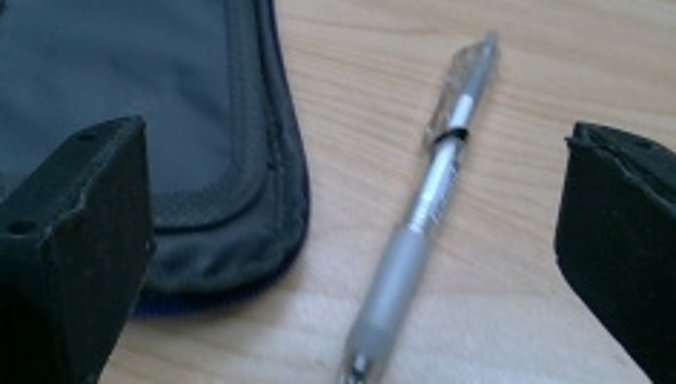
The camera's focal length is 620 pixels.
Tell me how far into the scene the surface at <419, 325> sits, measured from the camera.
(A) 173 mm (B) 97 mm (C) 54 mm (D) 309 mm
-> (A) 173 mm
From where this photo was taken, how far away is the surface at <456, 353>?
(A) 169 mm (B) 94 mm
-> (A) 169 mm
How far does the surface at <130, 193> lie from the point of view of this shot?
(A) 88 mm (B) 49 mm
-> (A) 88 mm
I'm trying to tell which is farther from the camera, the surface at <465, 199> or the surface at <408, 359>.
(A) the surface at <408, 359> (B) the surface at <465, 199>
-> (B) the surface at <465, 199>
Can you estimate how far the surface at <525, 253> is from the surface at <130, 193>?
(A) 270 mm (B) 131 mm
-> (B) 131 mm
